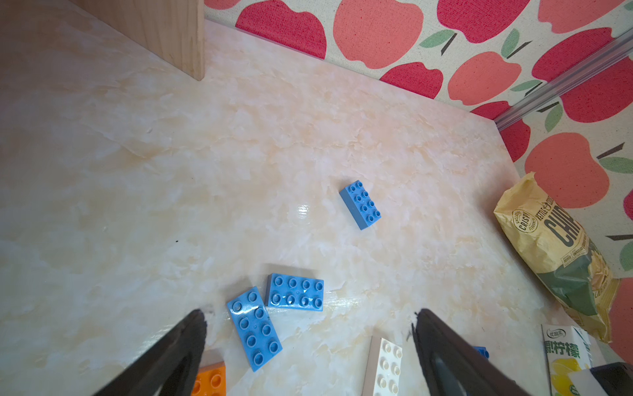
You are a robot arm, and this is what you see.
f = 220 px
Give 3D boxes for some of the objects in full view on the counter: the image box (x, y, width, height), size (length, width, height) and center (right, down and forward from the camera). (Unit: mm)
1. blue toy brick: [340, 181, 41, 49]; [62, 32, 21]; [64, 11, 338] mm

